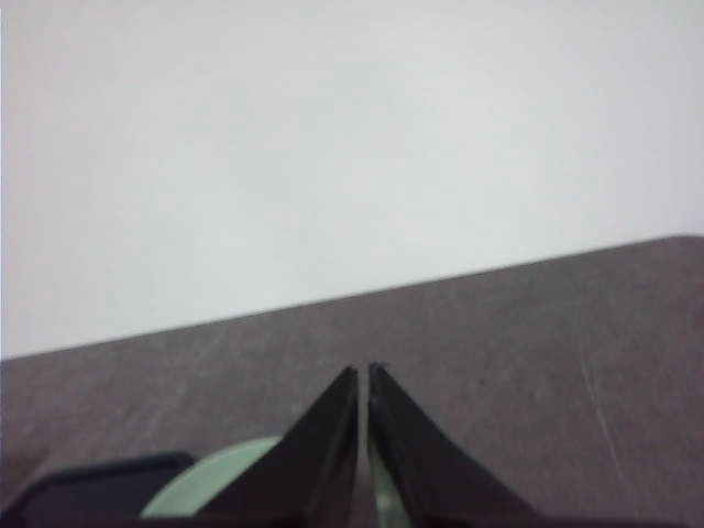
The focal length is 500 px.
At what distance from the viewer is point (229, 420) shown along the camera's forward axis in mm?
506

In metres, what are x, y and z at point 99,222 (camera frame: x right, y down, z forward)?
(-0.380, -0.058, 0.726)

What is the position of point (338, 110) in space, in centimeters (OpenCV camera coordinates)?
(-3.1, -20.3, 66.3)

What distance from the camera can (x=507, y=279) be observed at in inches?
27.86

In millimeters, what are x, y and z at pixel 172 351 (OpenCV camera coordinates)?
(-268, 126, 708)

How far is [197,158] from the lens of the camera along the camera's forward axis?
689mm

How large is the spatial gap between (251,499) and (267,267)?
2.277 ft

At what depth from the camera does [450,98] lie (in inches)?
25.88

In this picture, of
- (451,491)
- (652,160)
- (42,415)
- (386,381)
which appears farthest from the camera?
(652,160)

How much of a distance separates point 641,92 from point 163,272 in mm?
715

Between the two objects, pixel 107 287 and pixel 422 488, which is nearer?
pixel 422 488

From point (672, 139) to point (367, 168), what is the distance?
16.33 inches

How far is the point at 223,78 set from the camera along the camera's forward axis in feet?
2.130

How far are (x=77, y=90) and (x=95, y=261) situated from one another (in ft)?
0.799

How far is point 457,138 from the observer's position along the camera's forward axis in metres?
0.678

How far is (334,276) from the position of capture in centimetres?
75.8

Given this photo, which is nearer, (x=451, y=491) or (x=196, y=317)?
(x=451, y=491)

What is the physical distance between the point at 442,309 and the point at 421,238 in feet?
0.415

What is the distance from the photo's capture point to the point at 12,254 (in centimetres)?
74.4

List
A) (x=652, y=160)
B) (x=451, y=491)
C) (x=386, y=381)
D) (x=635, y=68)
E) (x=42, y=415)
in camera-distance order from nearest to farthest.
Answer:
(x=451, y=491)
(x=386, y=381)
(x=42, y=415)
(x=635, y=68)
(x=652, y=160)

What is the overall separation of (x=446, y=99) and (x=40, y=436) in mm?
630

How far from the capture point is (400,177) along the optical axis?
2.294 ft
